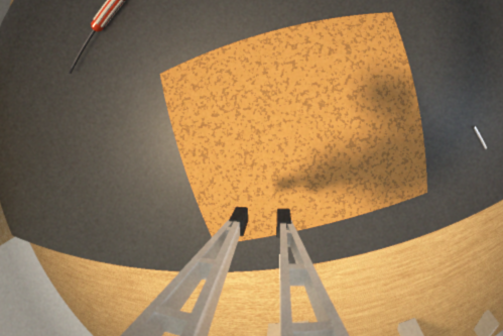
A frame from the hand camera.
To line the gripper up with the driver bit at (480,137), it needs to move 25.4cm right.
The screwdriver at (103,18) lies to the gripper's left.
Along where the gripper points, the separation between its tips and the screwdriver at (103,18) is 6.0cm.
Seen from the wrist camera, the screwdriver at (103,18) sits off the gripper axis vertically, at 20.2cm up.
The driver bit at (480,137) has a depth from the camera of 18.1cm.
